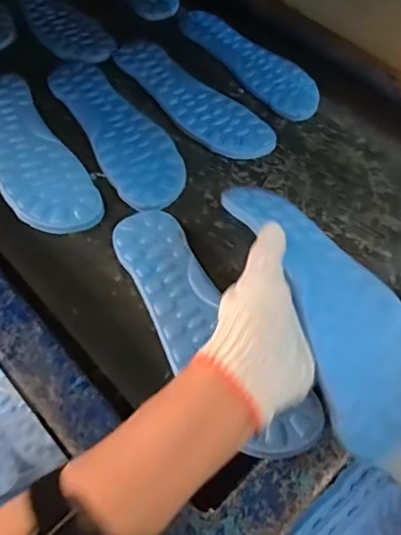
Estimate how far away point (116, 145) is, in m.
0.617
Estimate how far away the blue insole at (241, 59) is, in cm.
73.1
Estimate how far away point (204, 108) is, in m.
0.664
